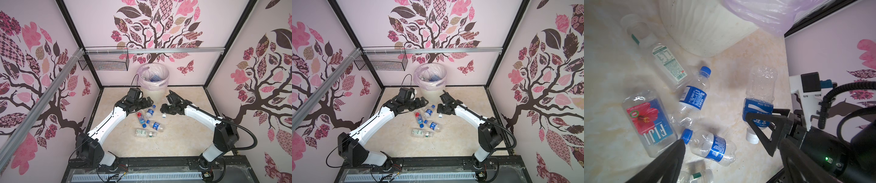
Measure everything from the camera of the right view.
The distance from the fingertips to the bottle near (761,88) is 0.149 metres.
